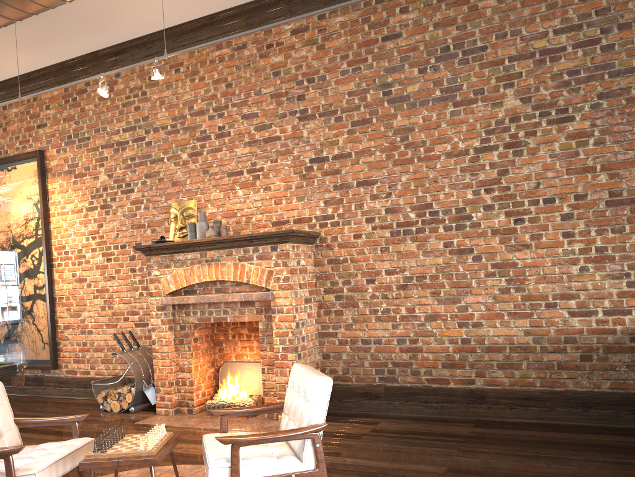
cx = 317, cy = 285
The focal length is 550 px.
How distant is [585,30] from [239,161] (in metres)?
3.59

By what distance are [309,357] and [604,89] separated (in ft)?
11.8

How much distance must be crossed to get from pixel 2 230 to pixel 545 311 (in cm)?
729

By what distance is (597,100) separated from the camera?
15.3 feet

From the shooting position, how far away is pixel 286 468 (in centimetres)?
307

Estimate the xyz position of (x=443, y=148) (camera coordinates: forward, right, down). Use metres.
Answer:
(5.23, 1.19, -1.31)

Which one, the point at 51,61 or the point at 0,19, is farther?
the point at 51,61

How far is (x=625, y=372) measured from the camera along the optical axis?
465 centimetres

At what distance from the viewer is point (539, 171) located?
16.0 ft

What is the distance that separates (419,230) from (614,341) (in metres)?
1.96

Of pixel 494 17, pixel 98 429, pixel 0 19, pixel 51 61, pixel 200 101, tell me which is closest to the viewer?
pixel 0 19

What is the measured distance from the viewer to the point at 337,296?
5.75m

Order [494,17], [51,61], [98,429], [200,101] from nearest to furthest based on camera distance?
1. [494,17]
2. [98,429]
3. [200,101]
4. [51,61]

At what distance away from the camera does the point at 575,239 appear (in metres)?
4.77

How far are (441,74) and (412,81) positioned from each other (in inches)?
11.2

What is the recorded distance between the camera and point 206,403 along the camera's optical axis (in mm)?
5924

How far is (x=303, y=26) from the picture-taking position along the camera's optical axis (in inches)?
229

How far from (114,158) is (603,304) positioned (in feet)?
19.1

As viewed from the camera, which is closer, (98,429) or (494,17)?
(494,17)

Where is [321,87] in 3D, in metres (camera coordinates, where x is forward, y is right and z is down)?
(5.75, 0.04, -2.06)

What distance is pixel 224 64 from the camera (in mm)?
6250

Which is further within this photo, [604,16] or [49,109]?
[49,109]

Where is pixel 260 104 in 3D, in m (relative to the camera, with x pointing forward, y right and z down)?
(6.06, -0.63, -2.00)
